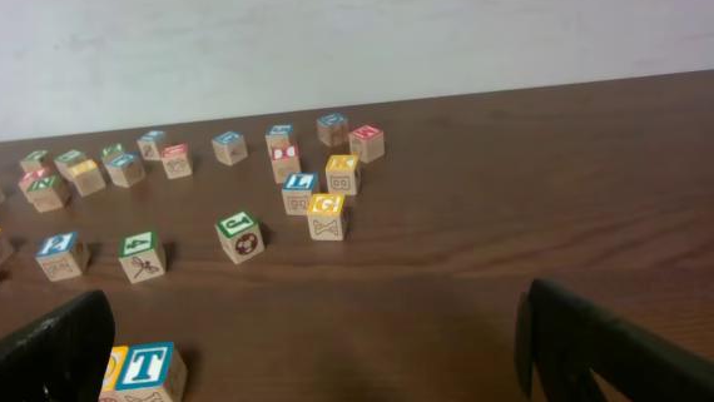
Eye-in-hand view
gripper tip distance to the green block located at (242, 221) ... 26.7 cm
the yellow block located at (326, 206) observed depth ... 35.6 cm
the yellow block located at (326, 206) side-to-side offset ... right by 1.3 cm
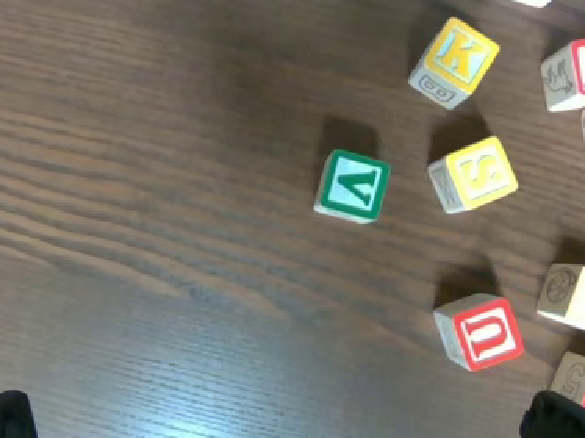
gripper tip distance to the green-edged wooden cube located at (355, 172) ... 18.0 cm
the yellow block located at (463, 52) observed depth ... 26.0 cm
the yellow block located at (463, 52) side-to-side offset ... right by 9.8 cm
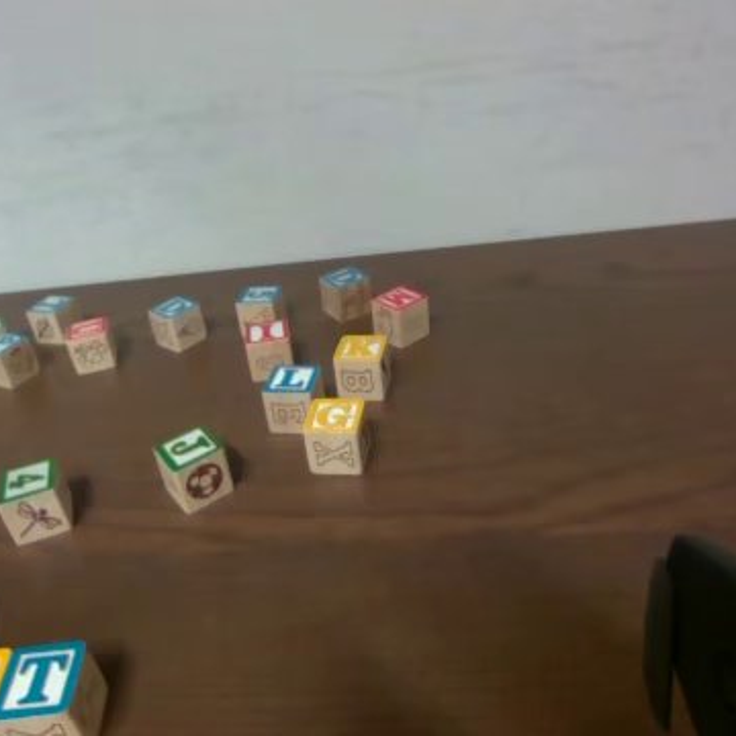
gripper tip distance to the yellow block located at (336, 416) ... 26.4 cm
